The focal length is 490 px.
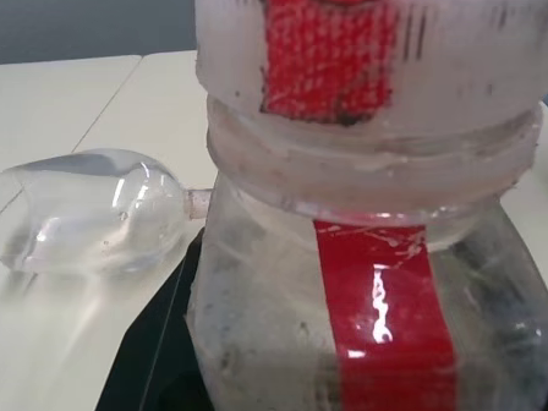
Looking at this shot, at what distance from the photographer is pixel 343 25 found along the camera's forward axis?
0.059 metres

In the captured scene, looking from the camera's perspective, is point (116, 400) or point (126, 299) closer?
point (116, 400)

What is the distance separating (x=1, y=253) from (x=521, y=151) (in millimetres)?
300

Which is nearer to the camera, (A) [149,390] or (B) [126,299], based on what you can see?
(A) [149,390]

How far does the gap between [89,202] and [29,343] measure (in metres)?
0.079

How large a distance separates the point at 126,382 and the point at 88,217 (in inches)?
9.29

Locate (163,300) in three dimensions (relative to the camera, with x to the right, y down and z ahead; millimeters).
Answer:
(-16, 14, 72)

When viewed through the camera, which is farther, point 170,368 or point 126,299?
point 126,299

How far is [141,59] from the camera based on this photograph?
1.938 ft

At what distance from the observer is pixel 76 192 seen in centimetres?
28.1

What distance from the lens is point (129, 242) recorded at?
0.281 meters

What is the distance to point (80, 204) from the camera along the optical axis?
0.281m

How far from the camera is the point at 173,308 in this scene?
0.070m

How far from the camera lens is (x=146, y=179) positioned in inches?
10.80

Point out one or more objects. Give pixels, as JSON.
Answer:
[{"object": "wine glass", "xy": [88, 214]}]

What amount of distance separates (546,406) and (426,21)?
5.2 cm

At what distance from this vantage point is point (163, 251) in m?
0.288

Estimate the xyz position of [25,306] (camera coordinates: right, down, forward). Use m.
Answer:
(-0.137, 0.056, 0.275)
